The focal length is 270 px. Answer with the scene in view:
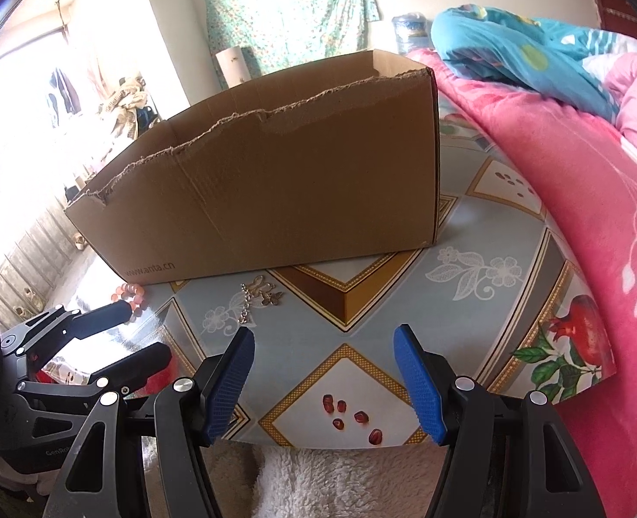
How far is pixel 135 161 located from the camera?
25.3 centimetres

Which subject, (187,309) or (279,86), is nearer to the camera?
(187,309)

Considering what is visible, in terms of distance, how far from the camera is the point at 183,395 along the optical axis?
0.07 meters

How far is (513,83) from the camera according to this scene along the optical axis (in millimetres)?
320

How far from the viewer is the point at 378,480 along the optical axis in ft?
0.29

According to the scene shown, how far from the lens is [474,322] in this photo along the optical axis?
0.12m

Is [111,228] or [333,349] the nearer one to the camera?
[333,349]

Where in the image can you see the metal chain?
[245, 304]

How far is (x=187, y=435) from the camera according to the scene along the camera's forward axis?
0.173ft

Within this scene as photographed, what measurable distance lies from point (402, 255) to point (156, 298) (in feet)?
0.70

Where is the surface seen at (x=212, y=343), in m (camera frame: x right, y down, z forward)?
(-0.072, 0.057, 0.165)

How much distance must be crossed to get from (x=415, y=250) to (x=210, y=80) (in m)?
2.26

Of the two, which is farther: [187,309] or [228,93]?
[228,93]

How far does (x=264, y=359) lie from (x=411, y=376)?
90 millimetres

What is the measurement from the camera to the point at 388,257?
0.18 meters

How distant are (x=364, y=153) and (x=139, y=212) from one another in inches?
6.04

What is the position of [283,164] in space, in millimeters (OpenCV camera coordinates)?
(-18, -48, 130)

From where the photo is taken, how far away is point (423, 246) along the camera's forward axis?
0.17m
